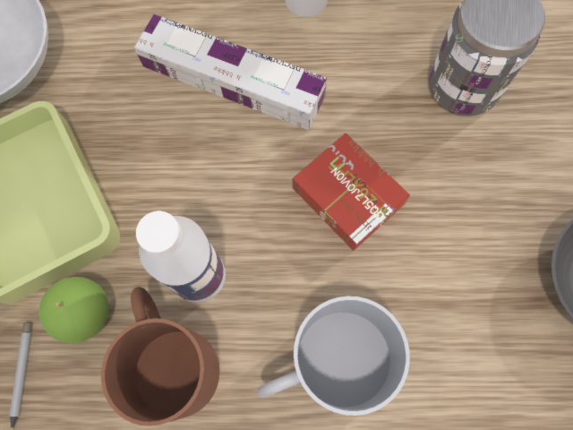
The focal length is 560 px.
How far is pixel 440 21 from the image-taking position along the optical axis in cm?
62.3

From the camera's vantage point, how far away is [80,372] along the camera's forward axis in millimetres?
521

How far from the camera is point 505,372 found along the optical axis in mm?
512

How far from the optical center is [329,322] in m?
0.525

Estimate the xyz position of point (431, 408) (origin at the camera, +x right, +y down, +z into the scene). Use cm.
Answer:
(13.2, 17.5, 50.5)

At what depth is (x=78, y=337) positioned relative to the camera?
1.615ft

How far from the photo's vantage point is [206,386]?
0.454 meters

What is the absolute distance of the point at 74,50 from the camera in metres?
0.624

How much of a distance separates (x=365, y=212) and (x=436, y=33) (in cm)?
23.7

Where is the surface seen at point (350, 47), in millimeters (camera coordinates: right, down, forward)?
(71, -186, 617)

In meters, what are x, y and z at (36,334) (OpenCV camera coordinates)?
(-0.240, 0.115, 0.533)

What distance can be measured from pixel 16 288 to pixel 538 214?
509 mm

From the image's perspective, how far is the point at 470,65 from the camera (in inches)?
19.83

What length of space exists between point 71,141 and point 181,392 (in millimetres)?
271

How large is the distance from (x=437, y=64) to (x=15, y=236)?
1.502 feet

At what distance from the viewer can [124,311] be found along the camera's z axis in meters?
0.537
